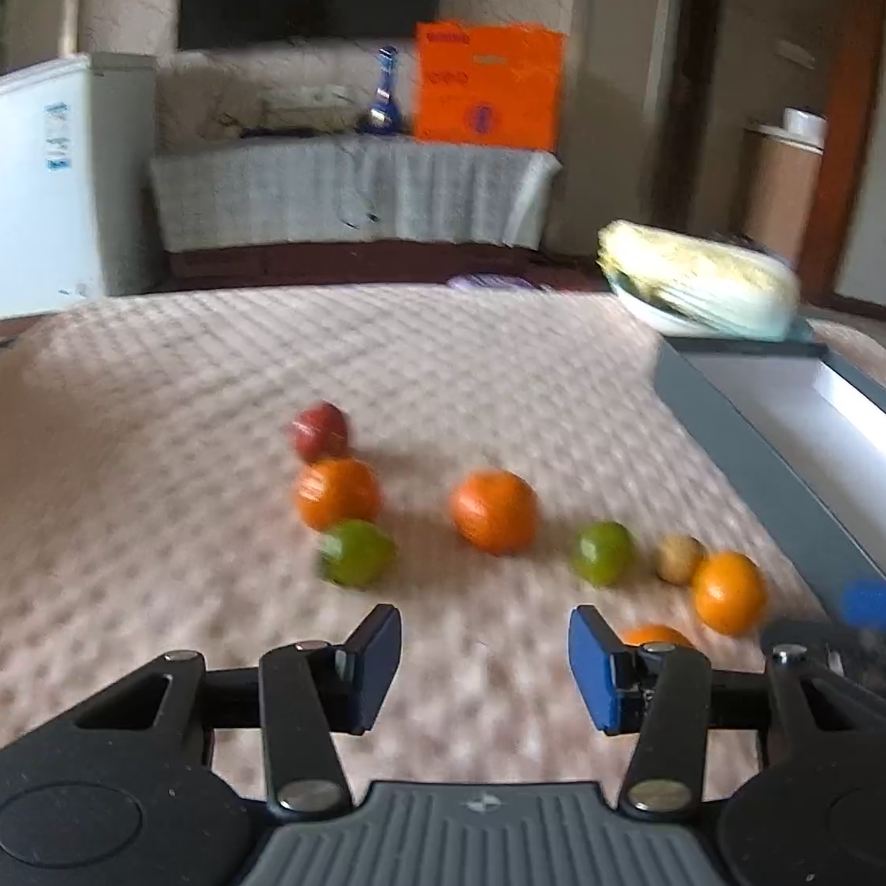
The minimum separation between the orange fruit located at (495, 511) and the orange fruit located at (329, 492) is 3.4 cm.
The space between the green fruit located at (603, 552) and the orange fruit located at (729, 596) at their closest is 2.9 cm.
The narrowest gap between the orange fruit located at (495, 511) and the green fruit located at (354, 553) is 3.1 cm.
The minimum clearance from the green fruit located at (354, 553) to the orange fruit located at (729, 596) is 12.8 cm.
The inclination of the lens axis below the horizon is 34 deg.
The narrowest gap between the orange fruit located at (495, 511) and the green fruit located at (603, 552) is 1.9 cm.
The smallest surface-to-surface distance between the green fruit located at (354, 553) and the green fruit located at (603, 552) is 7.7 cm.
